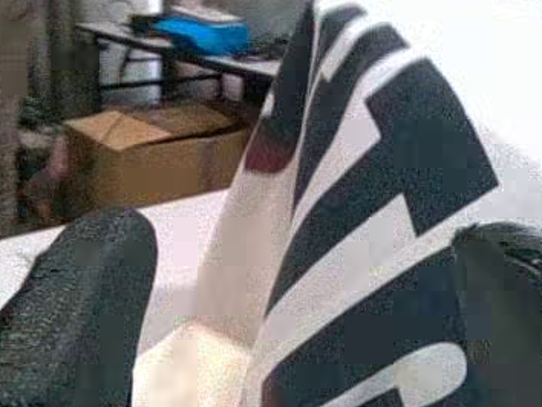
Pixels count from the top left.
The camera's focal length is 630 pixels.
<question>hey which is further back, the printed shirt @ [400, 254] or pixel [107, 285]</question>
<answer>printed shirt @ [400, 254]</answer>
